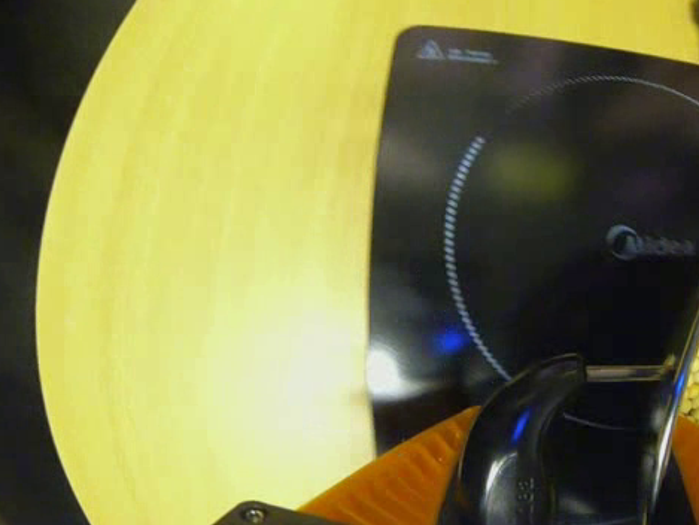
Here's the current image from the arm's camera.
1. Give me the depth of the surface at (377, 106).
10.4 inches
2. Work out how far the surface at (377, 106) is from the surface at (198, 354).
7.3 inches
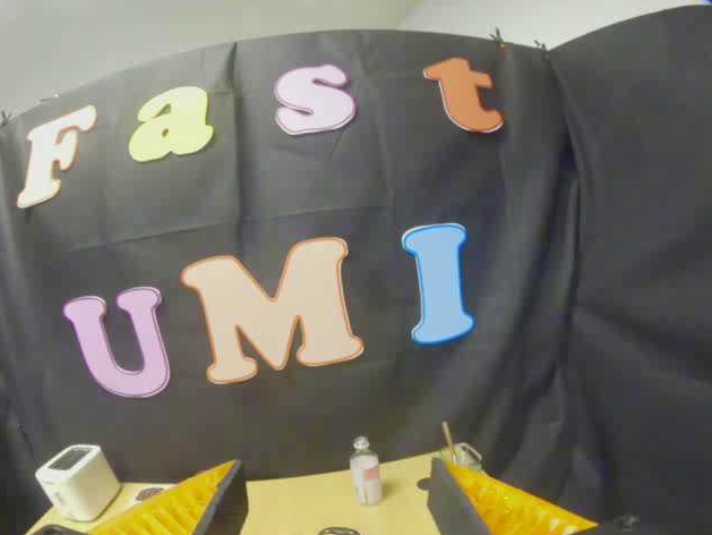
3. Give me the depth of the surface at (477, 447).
34.6 inches
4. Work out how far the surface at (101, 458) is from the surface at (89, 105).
42.4 inches
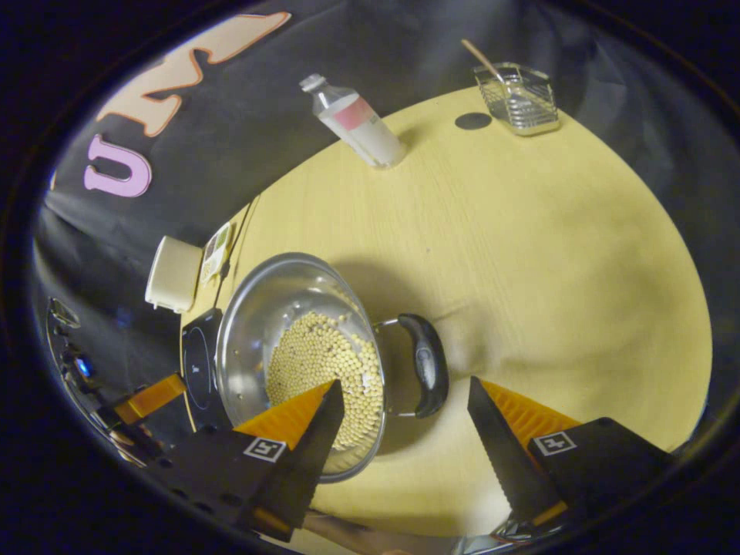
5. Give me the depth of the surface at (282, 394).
11.9 inches
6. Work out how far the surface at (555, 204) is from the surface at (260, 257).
18.8 inches
